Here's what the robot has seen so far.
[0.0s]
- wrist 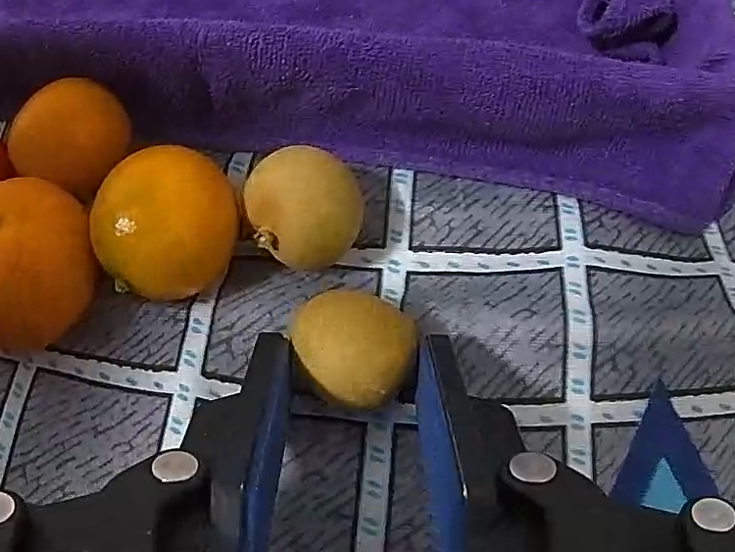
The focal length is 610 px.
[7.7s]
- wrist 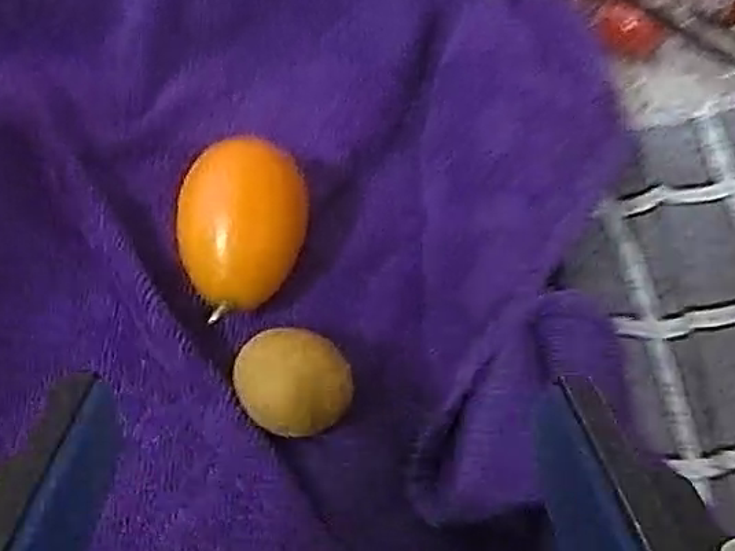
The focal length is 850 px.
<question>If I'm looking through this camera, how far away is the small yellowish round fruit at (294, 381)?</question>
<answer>~17.4 centimeters.</answer>
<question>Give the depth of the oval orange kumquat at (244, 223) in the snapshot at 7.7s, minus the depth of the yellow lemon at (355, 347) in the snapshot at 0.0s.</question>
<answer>8.1 centimeters.</answer>
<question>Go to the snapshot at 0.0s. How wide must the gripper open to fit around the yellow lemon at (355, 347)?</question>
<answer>~2.6 centimeters.</answer>
